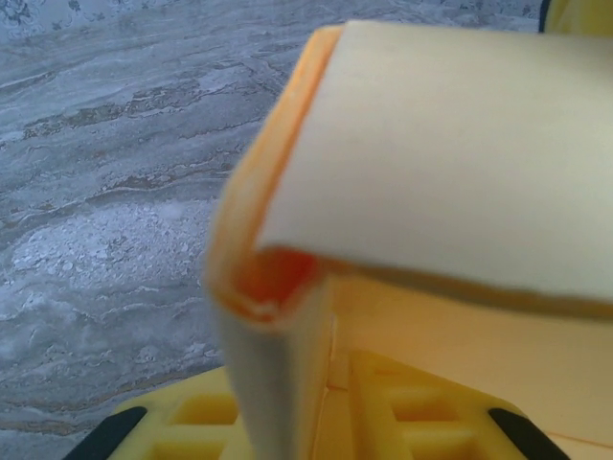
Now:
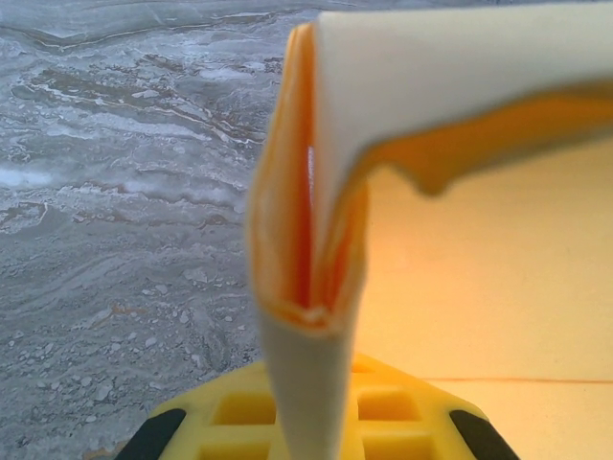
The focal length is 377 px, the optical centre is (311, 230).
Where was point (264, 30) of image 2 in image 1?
[35, 92]
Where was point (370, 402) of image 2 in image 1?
moved
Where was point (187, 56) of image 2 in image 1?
out of view
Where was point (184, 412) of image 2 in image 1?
on the gripper
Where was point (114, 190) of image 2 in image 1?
out of view
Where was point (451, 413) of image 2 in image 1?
on the gripper
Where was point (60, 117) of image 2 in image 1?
out of view
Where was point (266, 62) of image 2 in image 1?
[28, 128]
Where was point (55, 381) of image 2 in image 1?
out of view
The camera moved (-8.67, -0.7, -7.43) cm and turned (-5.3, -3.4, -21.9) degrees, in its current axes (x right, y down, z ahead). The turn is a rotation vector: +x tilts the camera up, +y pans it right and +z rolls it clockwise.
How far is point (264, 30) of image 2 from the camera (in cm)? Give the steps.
In image 1: (35, 92)
Lens distortion: small
Without the rotation = (35, 92) rotated by (5.3, 3.4, 21.9) degrees = (132, -34)
Shift in x = 132 − 264 = -132 px
Pixels from centre = 132 − 311 = -179 px
Depth = (focal length × move right − pixels from centre × move ahead) ÷ shift = (377 × (-8.67) − (-179) × (-7.43)) ÷ (-132) = (-3268.59 − 1329.97) ÷ (-132) = -4598.56 ÷ (-132) = 34.8 cm
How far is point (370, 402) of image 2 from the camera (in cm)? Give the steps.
In image 1: it moved, so can't triangulate
Depth ≈ 7.1 cm
